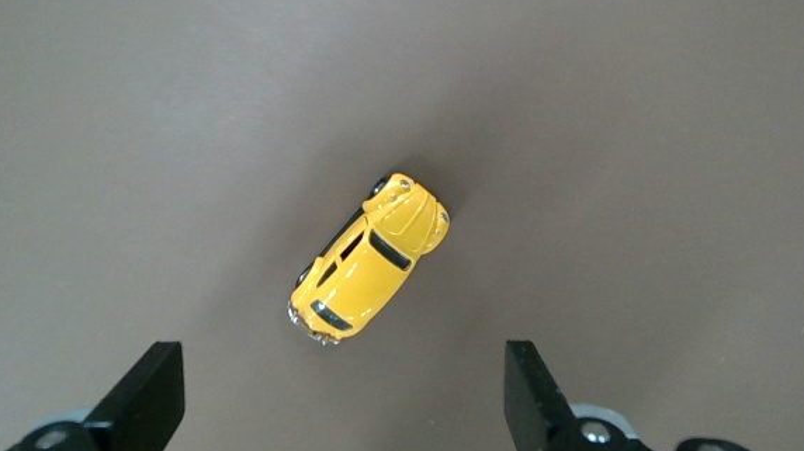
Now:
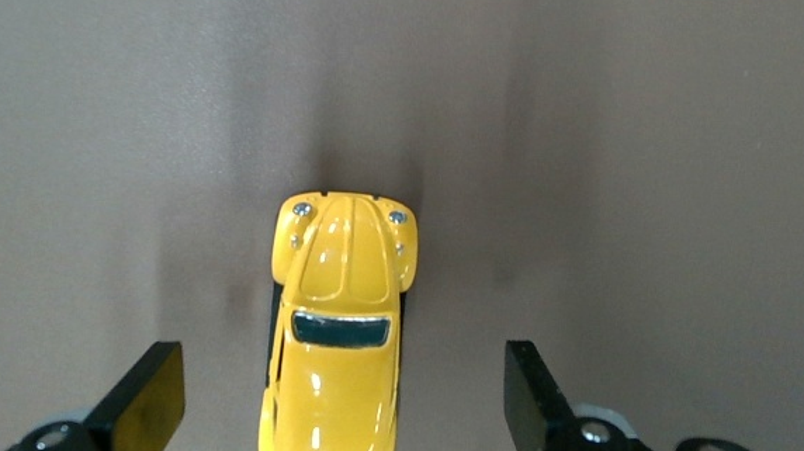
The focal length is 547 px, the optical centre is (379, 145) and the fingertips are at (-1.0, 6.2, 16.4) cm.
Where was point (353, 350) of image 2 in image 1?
[391, 264]
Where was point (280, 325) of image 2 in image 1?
[357, 230]
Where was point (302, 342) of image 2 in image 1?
[371, 245]
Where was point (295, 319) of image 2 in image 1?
[372, 232]
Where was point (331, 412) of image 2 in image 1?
[359, 285]
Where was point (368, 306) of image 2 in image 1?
[406, 250]
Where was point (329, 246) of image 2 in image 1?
[407, 210]
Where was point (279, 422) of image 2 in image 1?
[331, 277]
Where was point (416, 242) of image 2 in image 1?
[445, 234]
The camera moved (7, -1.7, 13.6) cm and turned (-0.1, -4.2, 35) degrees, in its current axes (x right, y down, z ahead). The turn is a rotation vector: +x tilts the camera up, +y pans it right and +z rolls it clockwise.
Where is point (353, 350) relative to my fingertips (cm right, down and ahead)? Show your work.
Match in image 1: (391, 264)
Lens distortion: small
With the camera's turn undone = (391, 264) rotated by (0.1, 4.2, -35) degrees = (495, 224)
Disparity in x = 495 - 353 = 142 px
Pixels from centre = 495 - 379 = 116 px
Depth = (focal length × move right - pixels from centre × move ahead) / disparity = (547 × 7 - 116 × 13.6) / 142 = (3829 - 1577.6) / 142 = 2251.4 / 142 = 15.9 cm
Right of the camera = (x - centre x) × depth / focal length = (353 - 379) × 15.9 / 547 = -0.8 cm
Down from the camera = (y - centre y) × depth / focal length = (350 - 145) × 15.9 / 547 = 6.0 cm
From the fingertips = (right, down, depth) - fingertips = (-0.8, 6.0, 15.9) - (-1.0, 6.2, 16.4) = (0.2, -0.2, -0.5) cm
Between the fingers? yes
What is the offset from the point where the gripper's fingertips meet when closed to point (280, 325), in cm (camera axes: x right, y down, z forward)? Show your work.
Match in image 1: (357, 230)
Lens distortion: small
With the camera's turn undone = (357, 230) rotated by (0.1, 4.2, -35) degrees = (447, 215)
Disparity in x = 447 - 280 = 167 px
Pixels from centre = 447 - 379 = 68 px
Depth = (focal length × move right - pixels from centre × move ahead) / disparity = (547 × 7 - 68 × 13.6) / 167 = (3829 - 924.8) / 167 = 2904.2 / 167 = 17.4 cm
Right of the camera = (x - centre x) × depth / focal length = (280 - 379) × 17.4 / 547 = -3.1 cm
Down from the camera = (y - centre y) × depth / focal length = (325 - 145) × 17.4 / 547 = 5.7 cm
From the fingertips = (right, down, depth) - fingertips = (-3.1, 5.7, 17.4) - (-1.0, 6.2, 16.4) = (-2.1, -0.5, 1.0) cm
Between the fingers? maybe
